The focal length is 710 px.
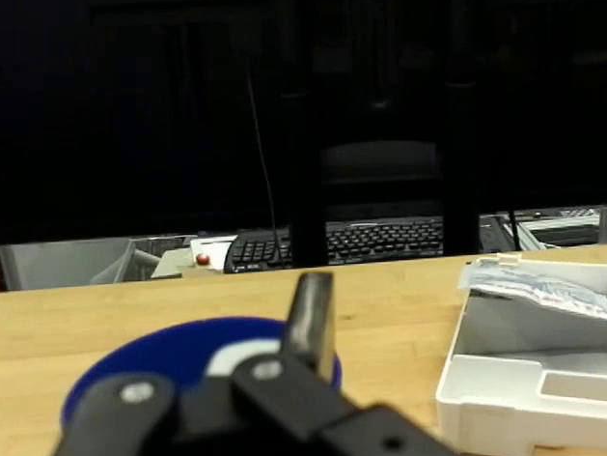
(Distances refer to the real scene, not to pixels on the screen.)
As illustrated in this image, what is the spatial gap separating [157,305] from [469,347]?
299 mm

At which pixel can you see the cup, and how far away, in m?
[138,355], 0.268 m

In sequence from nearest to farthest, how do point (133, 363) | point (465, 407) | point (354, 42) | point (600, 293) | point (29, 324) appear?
point (133, 363) → point (465, 407) → point (600, 293) → point (29, 324) → point (354, 42)

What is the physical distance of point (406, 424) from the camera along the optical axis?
9.3cm

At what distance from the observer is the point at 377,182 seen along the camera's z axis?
1236 millimetres

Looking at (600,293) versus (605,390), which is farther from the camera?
(600,293)

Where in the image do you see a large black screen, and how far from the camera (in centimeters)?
(360, 66), 113.9 centimeters

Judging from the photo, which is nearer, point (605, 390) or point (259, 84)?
point (605, 390)

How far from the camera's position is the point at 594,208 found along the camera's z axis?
1.267m

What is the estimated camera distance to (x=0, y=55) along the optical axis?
1204 mm

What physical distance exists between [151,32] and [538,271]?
813 millimetres

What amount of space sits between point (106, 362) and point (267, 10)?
3.090 feet

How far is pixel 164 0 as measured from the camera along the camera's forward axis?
1.134 meters

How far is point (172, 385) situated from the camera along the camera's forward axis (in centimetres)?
11.2

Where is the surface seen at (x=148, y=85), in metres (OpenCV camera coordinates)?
(-0.249, -0.233, 1.197)

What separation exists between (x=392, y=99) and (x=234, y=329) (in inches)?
36.45

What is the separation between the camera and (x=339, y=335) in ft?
1.867

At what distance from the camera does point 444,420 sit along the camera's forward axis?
1.318 ft

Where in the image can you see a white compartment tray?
(495, 413)

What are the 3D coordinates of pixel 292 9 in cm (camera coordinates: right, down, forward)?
(-1.4, -33.8, 110.0)
